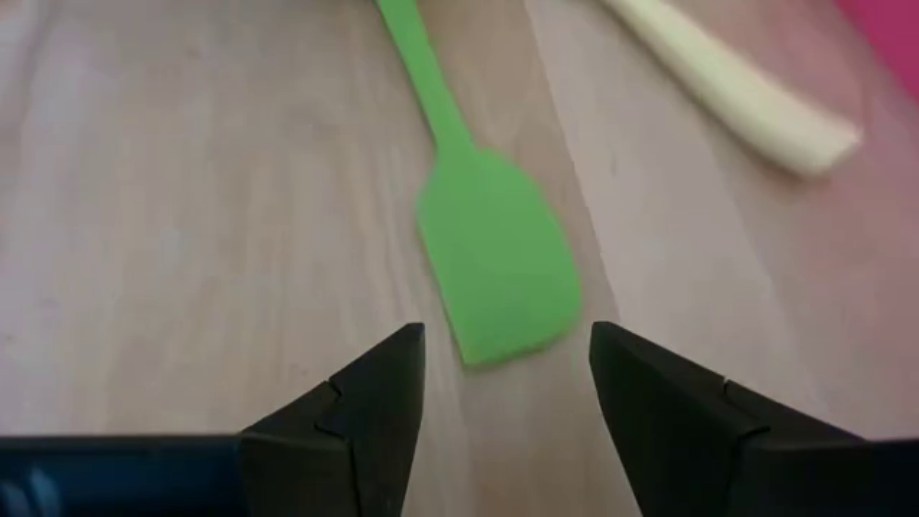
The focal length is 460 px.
How far should the end effector advance along its axis to be level with the green spatula?
a: 1.6 cm
b: 15.3 cm
c: 7.3 cm
d: 3.4 cm
-> d: 3.4 cm
Teleop question: on the wrist feed, do I drive up or down to aim at the cream-handled knife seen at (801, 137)?
a: down
b: up
-> b: up
In which direction and by how much should the end effector translate sideways to align with the cream-handled knife?
a: left 9.2 cm
b: right 9.2 cm
-> b: right 9.2 cm
sideways + vertical offset from gripper axis to the green spatula
-> left 0.0 cm and up 0.9 cm
How far ahead of the fingertips is the cream-handled knife, measured along the gripper's pointing direction?
a: 4.8 cm
b: 8.1 cm
c: 13.6 cm
d: 23.0 cm
-> a: 4.8 cm
